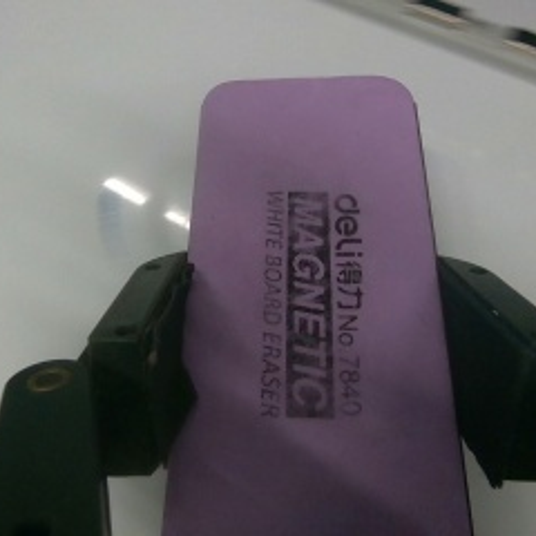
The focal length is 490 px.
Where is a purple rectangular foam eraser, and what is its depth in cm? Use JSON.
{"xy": [318, 452], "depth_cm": 7.5}
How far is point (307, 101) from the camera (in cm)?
9.7
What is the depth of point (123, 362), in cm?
6.7
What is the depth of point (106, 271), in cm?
12.9
